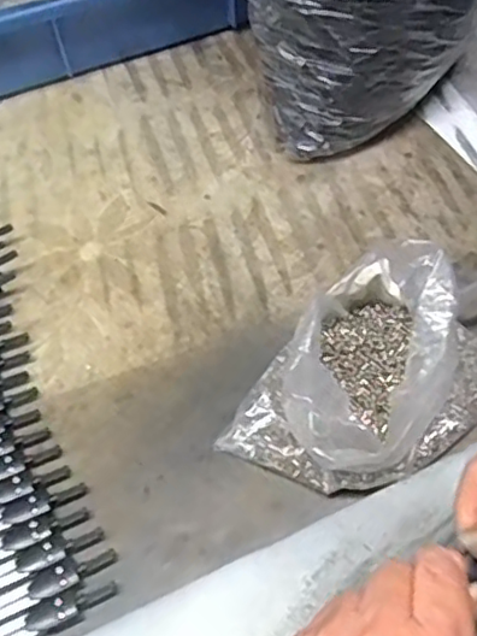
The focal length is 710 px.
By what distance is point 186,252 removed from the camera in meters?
0.48

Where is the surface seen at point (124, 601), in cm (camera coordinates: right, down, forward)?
(-5.3, 13.3, 35.6)

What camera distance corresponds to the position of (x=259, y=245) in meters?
0.47

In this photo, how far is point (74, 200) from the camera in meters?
0.51

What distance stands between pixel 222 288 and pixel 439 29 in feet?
0.74

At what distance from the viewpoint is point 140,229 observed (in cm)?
49.1

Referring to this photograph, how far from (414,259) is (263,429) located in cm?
12.9

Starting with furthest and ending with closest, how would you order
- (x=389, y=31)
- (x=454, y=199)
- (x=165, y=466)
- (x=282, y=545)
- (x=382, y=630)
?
(x=454, y=199)
(x=389, y=31)
(x=165, y=466)
(x=282, y=545)
(x=382, y=630)

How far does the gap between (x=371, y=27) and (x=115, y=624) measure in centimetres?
36.4

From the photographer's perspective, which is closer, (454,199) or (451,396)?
(451,396)

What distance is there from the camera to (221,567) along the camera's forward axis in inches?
14.14

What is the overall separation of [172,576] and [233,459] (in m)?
0.07

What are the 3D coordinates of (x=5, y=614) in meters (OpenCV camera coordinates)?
(-0.107, 0.136, 0.352)

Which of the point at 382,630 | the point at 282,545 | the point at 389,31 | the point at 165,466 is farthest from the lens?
the point at 389,31

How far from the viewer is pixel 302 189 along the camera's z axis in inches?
19.71

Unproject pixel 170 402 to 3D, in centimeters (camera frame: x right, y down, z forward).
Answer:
(-3.8, 4.8, 41.7)

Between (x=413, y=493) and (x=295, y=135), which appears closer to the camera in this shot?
(x=413, y=493)

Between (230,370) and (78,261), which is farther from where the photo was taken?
(78,261)

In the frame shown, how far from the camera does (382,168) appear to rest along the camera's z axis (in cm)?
50.5

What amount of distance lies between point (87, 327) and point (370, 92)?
243 mm

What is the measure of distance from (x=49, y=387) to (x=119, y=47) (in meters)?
0.31

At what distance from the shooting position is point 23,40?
1.725 feet

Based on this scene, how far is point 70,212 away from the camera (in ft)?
1.65
